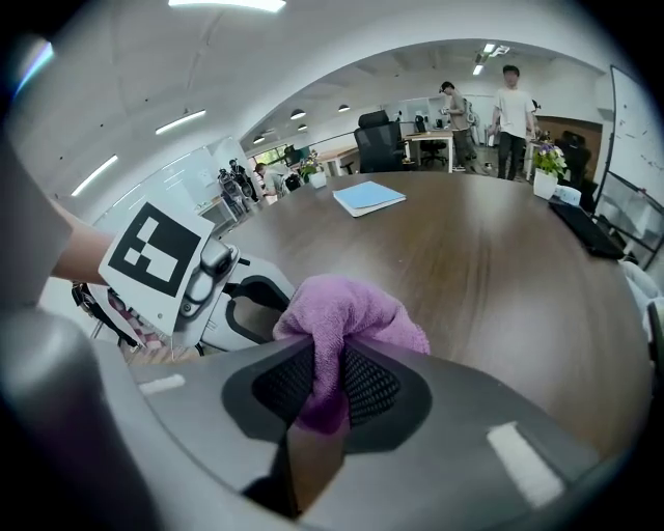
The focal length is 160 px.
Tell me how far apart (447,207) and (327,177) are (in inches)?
26.93

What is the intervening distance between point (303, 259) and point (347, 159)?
223.4 cm

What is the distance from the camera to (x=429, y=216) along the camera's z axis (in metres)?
0.292

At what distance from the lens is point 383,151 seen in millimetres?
1489

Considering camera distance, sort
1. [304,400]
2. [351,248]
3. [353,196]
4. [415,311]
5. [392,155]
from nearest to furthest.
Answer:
[304,400] → [415,311] → [351,248] → [353,196] → [392,155]

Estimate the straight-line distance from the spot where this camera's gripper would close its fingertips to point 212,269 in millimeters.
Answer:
103

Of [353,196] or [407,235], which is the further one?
[353,196]

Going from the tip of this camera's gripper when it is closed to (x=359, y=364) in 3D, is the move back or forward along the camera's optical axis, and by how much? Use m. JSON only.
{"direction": "back", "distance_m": 0.026}

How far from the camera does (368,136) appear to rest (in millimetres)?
1490

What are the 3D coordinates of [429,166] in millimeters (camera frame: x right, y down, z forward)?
(2097, -2002, 2790)

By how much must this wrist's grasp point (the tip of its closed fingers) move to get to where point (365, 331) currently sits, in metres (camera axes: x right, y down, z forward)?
(0.032, 0.000, 0.002)

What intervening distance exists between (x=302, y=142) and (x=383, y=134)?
14.305 feet

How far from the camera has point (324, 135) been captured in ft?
14.255

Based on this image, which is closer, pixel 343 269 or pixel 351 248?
pixel 343 269

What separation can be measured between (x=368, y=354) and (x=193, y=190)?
544.1 centimetres

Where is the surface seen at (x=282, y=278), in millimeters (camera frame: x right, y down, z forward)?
(-59, 23, 183)

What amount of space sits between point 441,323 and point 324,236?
273 millimetres

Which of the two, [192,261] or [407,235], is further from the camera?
[407,235]

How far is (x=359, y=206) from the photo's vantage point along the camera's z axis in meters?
0.386

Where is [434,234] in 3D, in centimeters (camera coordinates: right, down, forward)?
(18.1, -4.3, 24.9)

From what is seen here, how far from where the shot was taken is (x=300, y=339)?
3.68 inches

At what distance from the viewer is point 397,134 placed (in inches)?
55.01

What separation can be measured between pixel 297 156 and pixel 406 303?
3.897m

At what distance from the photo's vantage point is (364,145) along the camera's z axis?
5.124ft

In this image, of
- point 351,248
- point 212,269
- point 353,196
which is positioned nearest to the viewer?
point 212,269

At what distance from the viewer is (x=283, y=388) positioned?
2.70 inches

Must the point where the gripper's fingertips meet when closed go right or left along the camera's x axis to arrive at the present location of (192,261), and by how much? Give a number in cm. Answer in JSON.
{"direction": "left", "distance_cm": 10.3}
